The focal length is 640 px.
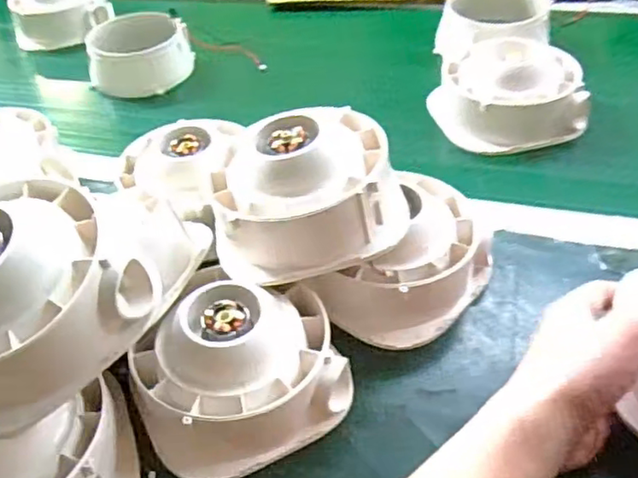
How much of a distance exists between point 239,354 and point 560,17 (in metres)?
0.661

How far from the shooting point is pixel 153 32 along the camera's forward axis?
2.527 ft

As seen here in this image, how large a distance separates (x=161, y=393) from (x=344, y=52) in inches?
21.12

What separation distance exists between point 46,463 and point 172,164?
26.5cm

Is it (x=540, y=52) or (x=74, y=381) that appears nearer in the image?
(x=74, y=381)

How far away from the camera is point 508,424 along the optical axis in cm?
32.3

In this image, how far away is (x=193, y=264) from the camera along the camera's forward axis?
1.471 feet

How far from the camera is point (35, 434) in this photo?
13.71 inches

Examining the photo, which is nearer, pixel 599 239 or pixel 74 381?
pixel 74 381

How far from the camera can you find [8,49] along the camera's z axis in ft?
2.802

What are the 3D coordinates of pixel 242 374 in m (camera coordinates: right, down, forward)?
(-0.047, 0.082, 0.382)

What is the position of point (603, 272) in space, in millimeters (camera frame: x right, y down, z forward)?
(214, 26, 494)

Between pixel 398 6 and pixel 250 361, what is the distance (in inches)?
25.27

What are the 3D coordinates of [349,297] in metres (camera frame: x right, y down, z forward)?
(0.022, 0.043, 0.471)

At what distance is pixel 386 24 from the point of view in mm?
846

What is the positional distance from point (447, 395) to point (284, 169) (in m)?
0.186

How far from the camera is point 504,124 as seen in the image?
62.5cm

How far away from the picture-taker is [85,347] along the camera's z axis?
1.097 ft

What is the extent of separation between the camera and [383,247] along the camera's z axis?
429 millimetres

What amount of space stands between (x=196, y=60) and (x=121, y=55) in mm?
111

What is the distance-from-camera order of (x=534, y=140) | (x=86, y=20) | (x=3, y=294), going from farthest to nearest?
(x=86, y=20), (x=534, y=140), (x=3, y=294)

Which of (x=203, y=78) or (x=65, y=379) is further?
(x=203, y=78)

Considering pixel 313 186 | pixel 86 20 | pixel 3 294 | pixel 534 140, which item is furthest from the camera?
pixel 86 20
